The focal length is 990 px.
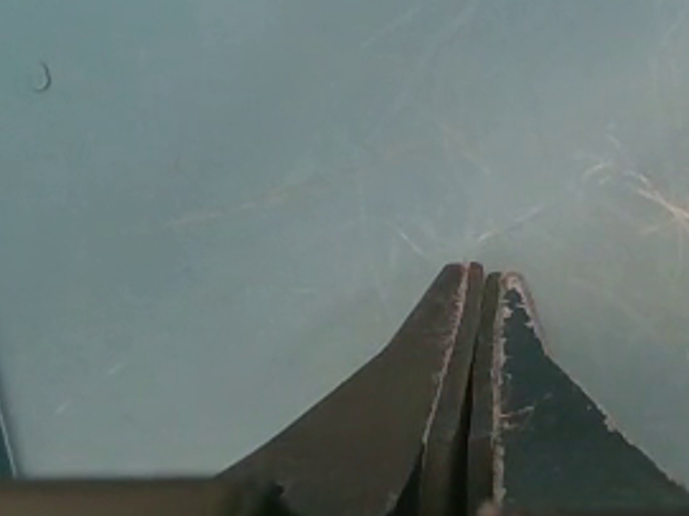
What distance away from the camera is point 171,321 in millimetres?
163

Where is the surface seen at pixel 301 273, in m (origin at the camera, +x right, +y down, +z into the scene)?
(-0.006, 0.002, 0.159)

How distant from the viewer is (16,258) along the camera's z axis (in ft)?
0.559

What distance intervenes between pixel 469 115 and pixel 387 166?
0.015m

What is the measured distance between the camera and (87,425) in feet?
0.540

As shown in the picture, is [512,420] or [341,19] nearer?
[512,420]

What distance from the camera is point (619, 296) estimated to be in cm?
14.8

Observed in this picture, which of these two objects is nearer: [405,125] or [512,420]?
[512,420]

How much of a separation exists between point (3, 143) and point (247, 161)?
0.134 feet

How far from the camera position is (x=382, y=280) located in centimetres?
15.6

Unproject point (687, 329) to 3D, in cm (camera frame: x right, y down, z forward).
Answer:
(5.1, 1.1, 14.5)

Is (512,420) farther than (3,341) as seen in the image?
No

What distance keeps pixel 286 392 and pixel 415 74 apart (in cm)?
5.3

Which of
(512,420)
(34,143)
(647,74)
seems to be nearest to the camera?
(512,420)

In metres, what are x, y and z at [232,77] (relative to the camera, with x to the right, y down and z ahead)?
(-0.018, -0.030, 0.166)

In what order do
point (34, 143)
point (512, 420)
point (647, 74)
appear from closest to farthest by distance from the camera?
point (512, 420) → point (647, 74) → point (34, 143)

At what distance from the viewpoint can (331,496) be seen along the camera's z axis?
2.95 inches

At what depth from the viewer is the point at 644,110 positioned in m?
0.150

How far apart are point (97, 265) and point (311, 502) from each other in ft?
0.333

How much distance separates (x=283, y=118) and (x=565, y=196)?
4.7cm

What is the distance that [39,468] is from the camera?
0.544 ft

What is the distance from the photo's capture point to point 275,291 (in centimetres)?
16.0
